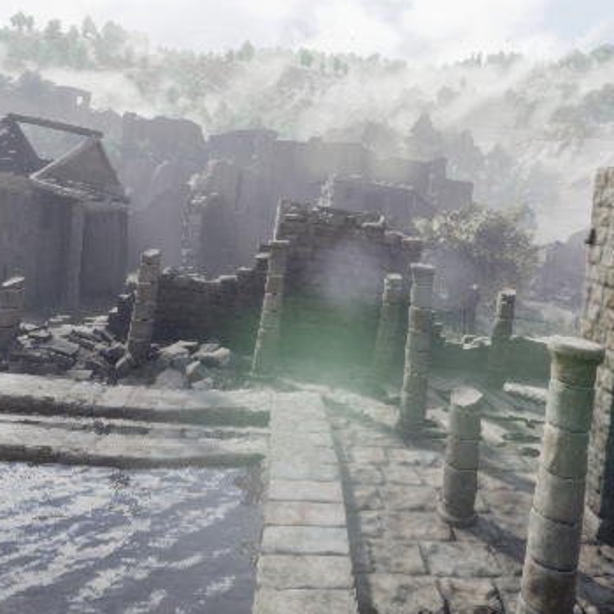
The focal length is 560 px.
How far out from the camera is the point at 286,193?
6031cm

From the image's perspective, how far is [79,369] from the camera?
52.6 feet

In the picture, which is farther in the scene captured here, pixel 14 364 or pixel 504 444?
pixel 14 364

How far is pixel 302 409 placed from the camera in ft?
44.9

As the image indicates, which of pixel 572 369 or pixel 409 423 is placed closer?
pixel 572 369

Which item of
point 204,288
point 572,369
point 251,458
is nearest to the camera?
point 572,369

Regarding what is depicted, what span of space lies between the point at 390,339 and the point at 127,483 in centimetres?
814

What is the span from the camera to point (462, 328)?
35791mm

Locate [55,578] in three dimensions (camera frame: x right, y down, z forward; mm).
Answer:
(-3271, 3495, 8758)

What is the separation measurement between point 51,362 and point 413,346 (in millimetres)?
9460

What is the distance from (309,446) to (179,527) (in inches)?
110

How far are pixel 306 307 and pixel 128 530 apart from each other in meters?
10.3

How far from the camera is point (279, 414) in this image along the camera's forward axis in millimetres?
13322

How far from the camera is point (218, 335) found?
19.2 metres

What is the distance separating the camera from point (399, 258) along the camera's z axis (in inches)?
751

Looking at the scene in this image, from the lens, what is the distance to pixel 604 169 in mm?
9655

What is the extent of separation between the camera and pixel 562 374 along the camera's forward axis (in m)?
6.30

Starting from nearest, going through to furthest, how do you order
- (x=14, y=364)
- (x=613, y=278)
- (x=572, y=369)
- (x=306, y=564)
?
1. (x=572, y=369)
2. (x=306, y=564)
3. (x=613, y=278)
4. (x=14, y=364)

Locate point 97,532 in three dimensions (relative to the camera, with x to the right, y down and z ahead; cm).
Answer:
(-310, 331, 979)

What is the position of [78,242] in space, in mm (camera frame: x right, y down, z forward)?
(-9720, -2976, 25533)

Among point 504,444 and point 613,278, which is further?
point 504,444

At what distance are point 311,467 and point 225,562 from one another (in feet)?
7.52

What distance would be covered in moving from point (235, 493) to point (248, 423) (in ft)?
9.17
